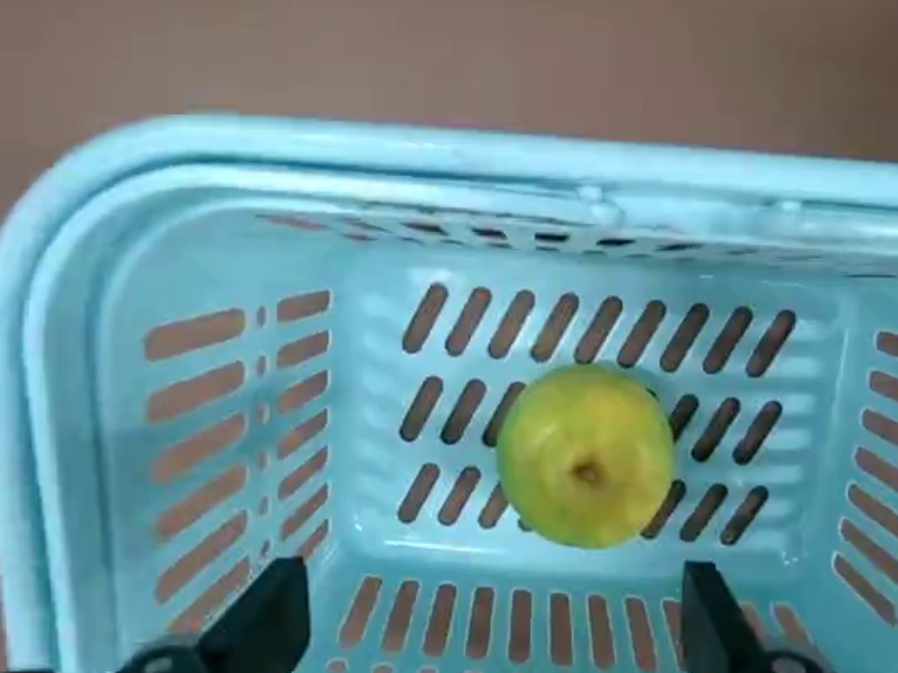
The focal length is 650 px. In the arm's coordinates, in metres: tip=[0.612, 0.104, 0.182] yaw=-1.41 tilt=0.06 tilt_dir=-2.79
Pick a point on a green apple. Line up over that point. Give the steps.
Green apple: pixel (584, 458)
Where the gripper would land: (515, 430)
Error right in the image ~ 0.029 m
Error up in the image ~ -0.010 m
Image right, in the arm's axes = (cos(yaw), sin(yaw)) = (cos(-1.41), sin(-1.41)) = (0.160, -0.987)
Image up, in the arm's axes = (-sin(yaw), cos(yaw)) = (0.987, 0.160)
Move = error right * image right + error up * image up = 0.029 * (0.160, -0.987) + (-0.010) * (0.987, 0.160) = (-0.005, -0.030) m
New position = tip + move = (0.612, 0.104) + (-0.005, -0.030) = (0.607, 0.074) m
Distance to move = sqrt((-0.005)**2 + (-0.030)**2) = 0.030 m
Lined up to begin with (within 0.02 m)? 0.030 >= 0.02, so no
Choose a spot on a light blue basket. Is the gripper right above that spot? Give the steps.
Light blue basket: pixel (499, 154)
Where the gripper would land: (515, 430)
Error right in the image ~ 0.002 m
Error up in the image ~ 0.097 m
Image right, in the arm's axes = (cos(yaw), sin(yaw)) = (cos(-1.41), sin(-1.41)) = (0.160, -0.987)
Image up, in the arm's axes = (-sin(yaw), cos(yaw)) = (0.987, 0.160)
Move = error right * image right + error up * image up = 0.002 * (0.160, -0.987) + 0.097 * (0.987, 0.160) = (0.096, 0.014) m
New position = tip + move = (0.612, 0.104) + (0.096, 0.014) = (0.708, 0.118) m
Distance to move = sqrt(0.096**2 + 0.014**2) = 0.097 m
Lined up (within 0.02 m)? 0.097 >= 0.02, so no
